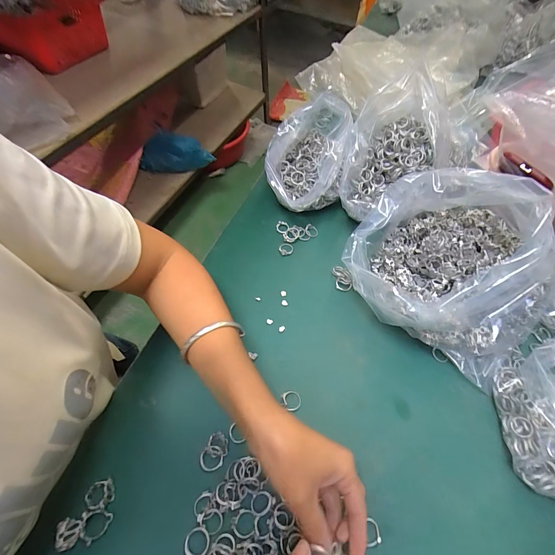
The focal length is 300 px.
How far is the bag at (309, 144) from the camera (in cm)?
45.9
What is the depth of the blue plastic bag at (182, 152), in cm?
121.3
